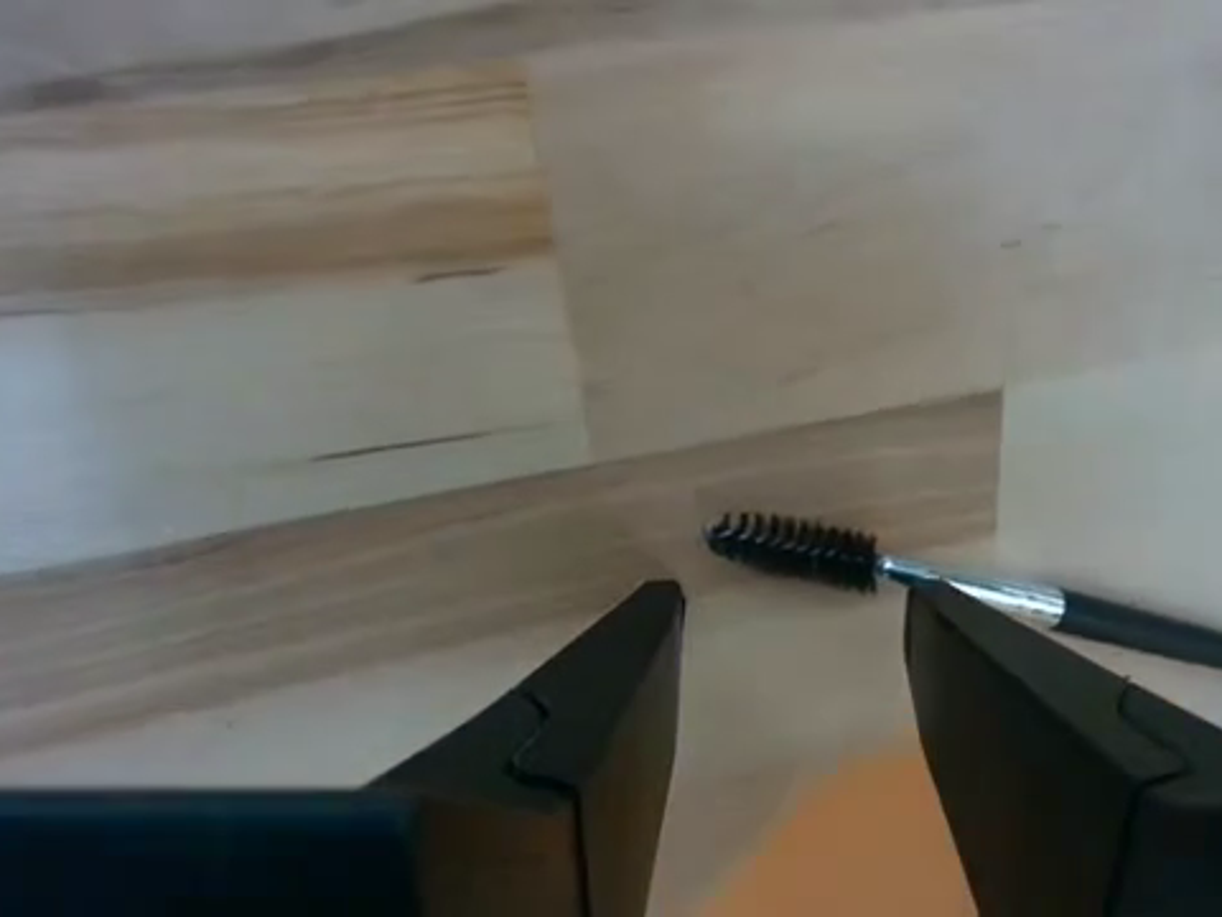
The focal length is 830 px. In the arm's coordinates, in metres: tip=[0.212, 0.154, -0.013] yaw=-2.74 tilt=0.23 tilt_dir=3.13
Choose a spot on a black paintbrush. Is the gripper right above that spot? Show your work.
Black paintbrush: at (785, 546)
Spot straight below the gripper: (797, 606)
Error right in the image ~ -0.002 m
Error up in the image ~ 0.011 m
Image right, in the arm's axes = (cos(yaw), sin(yaw)) = (cos(-2.74), sin(-2.74)) = (-0.920, -0.391)
Image up, in the arm's axes = (-sin(yaw), cos(yaw)) = (0.391, -0.920)
Move = error right * image right + error up * image up = -0.002 * (-0.920, -0.391) + 0.011 * (0.391, -0.920) = (0.006, -0.009) m
Goal = tip + move = (0.212, 0.154) + (0.006, -0.009) = (0.218, 0.145) m
Length of the move = sqrt(0.006**2 + (-0.009)**2) = 0.011 m
Lined up (within 0.02 m)? 0.011 < 0.02, so yes
